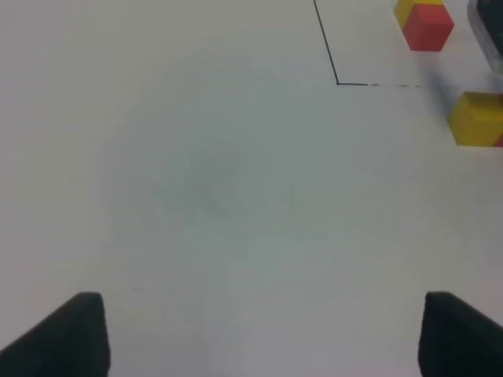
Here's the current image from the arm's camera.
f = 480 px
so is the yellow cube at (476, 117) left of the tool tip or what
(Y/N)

N

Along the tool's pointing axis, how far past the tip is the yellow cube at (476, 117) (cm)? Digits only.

36.5

